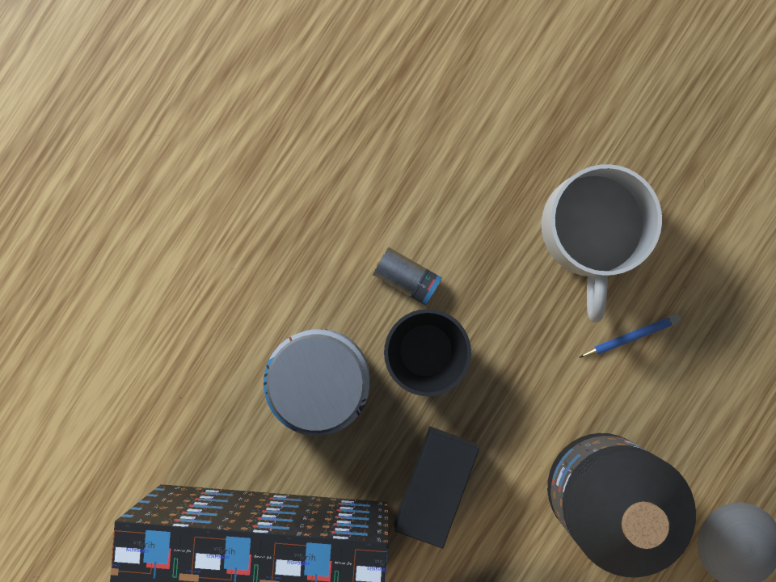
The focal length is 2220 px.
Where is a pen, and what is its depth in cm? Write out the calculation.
Location: (633, 335)
Edges: (579, 357), (679, 317)
Size in the image = sqrt((679 - 579)^2 + (357 - 317)^2) = 108 px
True size: about 8.6 cm
Depth = focal length * true size / size in the image = 2220 * 8.6 / 108 = 176.8 cm
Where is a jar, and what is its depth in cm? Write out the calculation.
Location: (317, 381)
Edges: (263, 382), (369, 382)
Size in the image = 369 - 263 = 106 px
True size: about 8.1 cm
Depth = focal length * true size / size in the image = 2220 * 8.1 / 106 = 169.6 cm
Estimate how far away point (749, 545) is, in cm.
172.7
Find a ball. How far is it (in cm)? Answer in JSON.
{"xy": [738, 543], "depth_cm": 172.8}
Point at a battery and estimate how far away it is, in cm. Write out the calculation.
Location: (406, 276)
Edges: (379, 260), (434, 291)
Size in the image = sqrt((434 - 379)^2 + (291 - 260)^2) = 63 px
True size: about 5.0 cm
Depth = focal length * true size / size in the image = 2220 * 5.0 / 63 = 176.2 cm
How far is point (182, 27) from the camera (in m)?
1.796
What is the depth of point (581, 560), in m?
1.794
